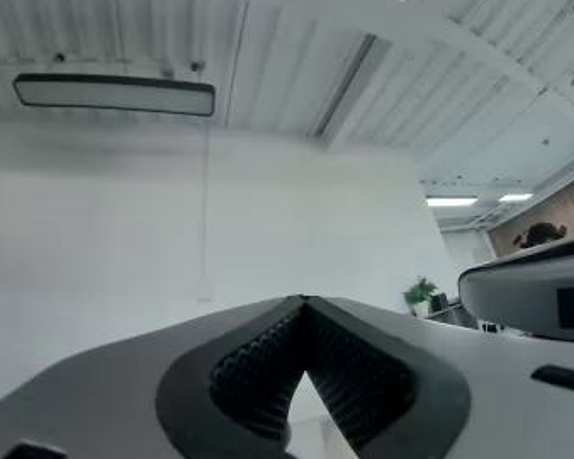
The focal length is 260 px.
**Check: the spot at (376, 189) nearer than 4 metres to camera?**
Yes.

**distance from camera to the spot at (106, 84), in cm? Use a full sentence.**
From the lens, the spot at (106, 84) is about 101.2 centimetres away.

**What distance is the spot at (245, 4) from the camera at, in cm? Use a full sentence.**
Looking through the camera, the spot at (245, 4) is about 101.5 centimetres away.

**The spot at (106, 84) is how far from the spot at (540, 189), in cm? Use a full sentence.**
The distance of the spot at (540, 189) from the spot at (106, 84) is about 786.7 centimetres.

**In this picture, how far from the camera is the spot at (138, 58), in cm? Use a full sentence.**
The estimated depth of the spot at (138, 58) from the camera is 122.3 centimetres.

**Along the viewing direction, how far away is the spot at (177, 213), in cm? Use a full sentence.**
Relative to the camera, the spot at (177, 213) sits at a depth of 156.6 centimetres.

